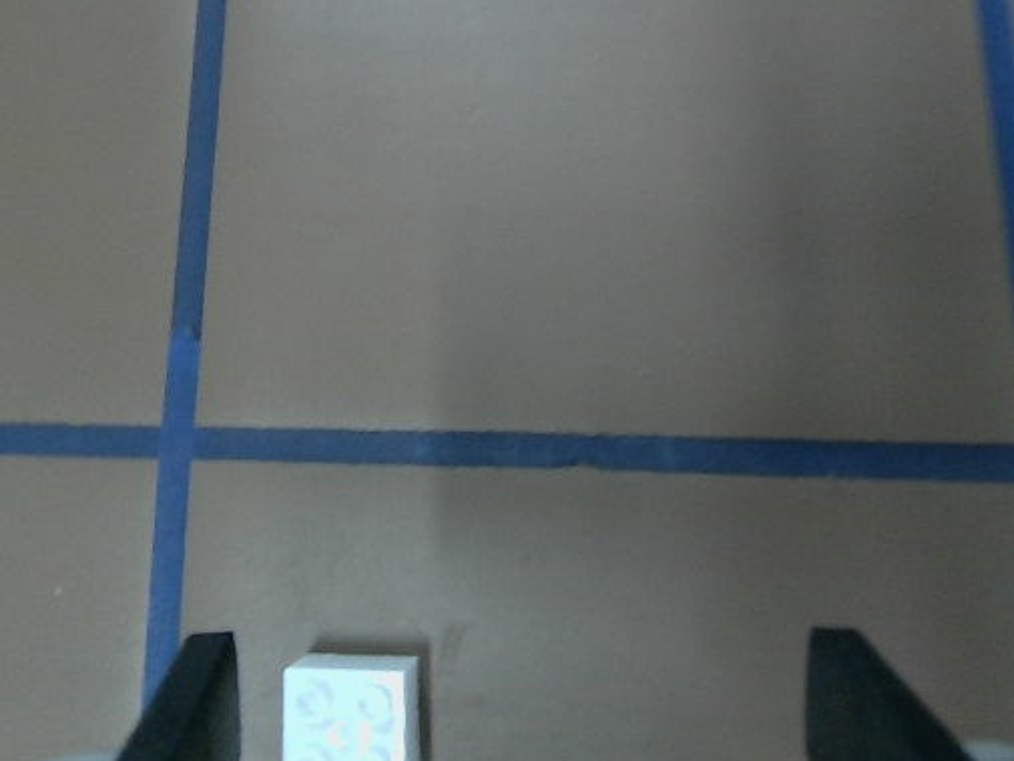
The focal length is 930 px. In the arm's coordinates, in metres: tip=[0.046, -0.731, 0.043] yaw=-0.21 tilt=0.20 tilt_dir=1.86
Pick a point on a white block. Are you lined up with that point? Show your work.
White block: at (350, 703)
Going straight down, the gripper lands at: (535, 549)
Offset right in the picture ≈ -0.046 m
Offset up in the picture ≈ -0.036 m
Picture right, in the arm's axes = (cos(yaw), sin(yaw)) = (cos(-0.21), sin(-0.21)) = (0.978, -0.208)
Picture up, in the arm's axes = (-sin(yaw), cos(yaw)) = (0.208, 0.978)
Move = offset right × picture right + offset up × picture up = -0.046 × (0.978, -0.208) + (-0.036) × (0.208, 0.978) = (-0.052, -0.026) m
New position = tip + move = (0.046, -0.731) + (-0.052, -0.026) = (-0.006, -0.757) m
Length of the move = √((-0.052)² + (-0.026)²) = 0.058 m
Lined up (within 0.02 m)? 0.058 ≥ 0.02, so no
